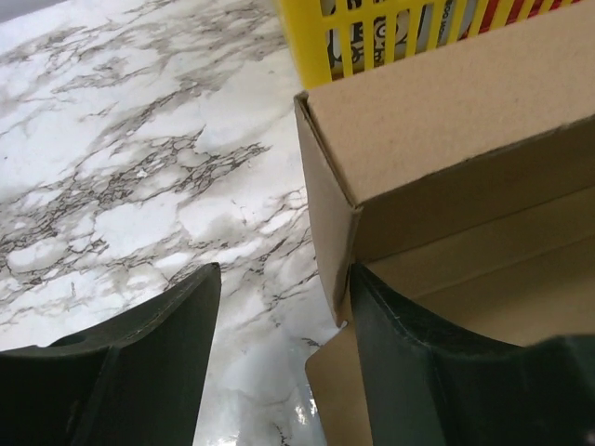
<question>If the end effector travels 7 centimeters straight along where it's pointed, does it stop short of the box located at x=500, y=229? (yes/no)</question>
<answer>no</answer>
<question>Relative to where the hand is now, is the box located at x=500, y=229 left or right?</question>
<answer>right</answer>
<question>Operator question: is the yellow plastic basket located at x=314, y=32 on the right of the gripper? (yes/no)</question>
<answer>yes</answer>
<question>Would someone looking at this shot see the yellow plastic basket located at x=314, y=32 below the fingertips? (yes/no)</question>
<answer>no</answer>
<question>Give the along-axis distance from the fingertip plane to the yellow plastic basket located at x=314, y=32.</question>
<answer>13.8 centimeters</answer>
